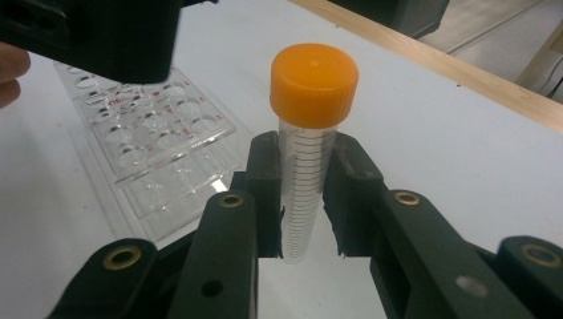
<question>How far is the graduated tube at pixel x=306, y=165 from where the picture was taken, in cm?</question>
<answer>Looks like 8.3 cm.</answer>
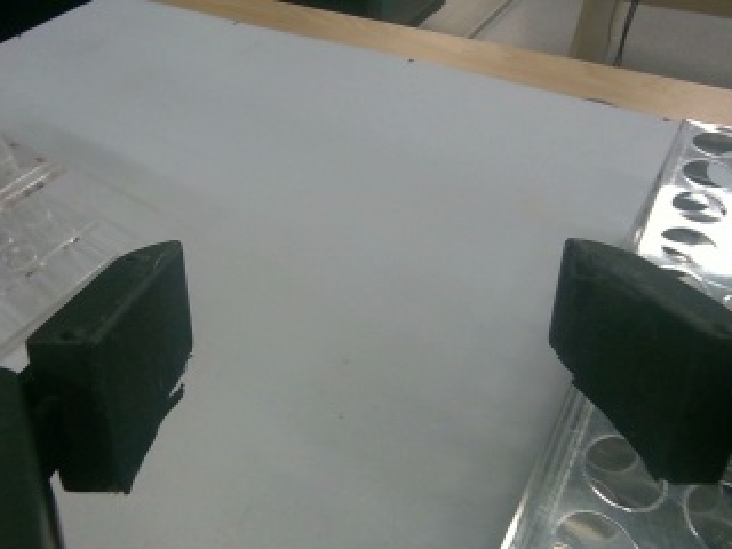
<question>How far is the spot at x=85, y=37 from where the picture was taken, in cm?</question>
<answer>Looks like 49.3 cm.</answer>
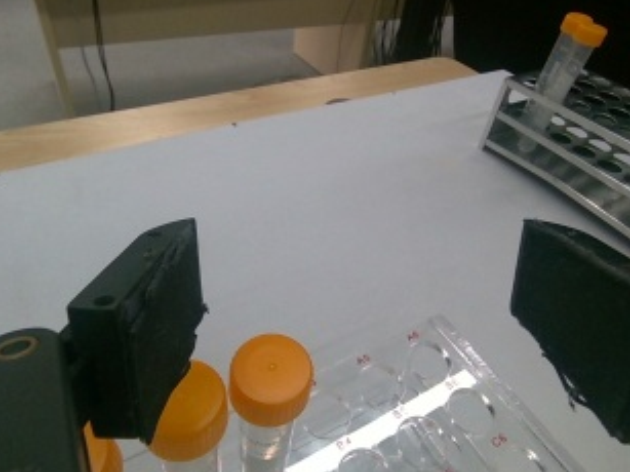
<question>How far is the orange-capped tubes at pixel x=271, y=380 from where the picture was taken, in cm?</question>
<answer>Looks like 10.7 cm.</answer>
